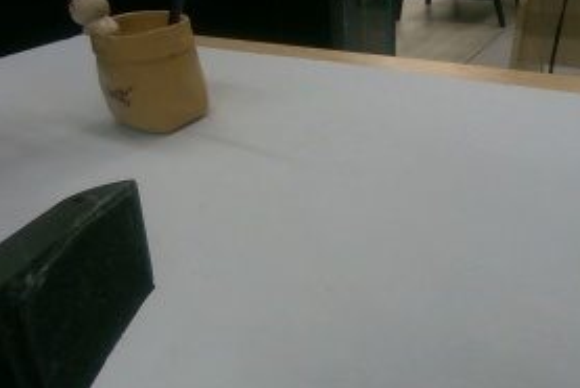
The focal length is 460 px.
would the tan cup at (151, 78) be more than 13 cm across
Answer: No
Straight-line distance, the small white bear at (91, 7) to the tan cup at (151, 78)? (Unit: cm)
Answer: I'd say 6.4 cm.
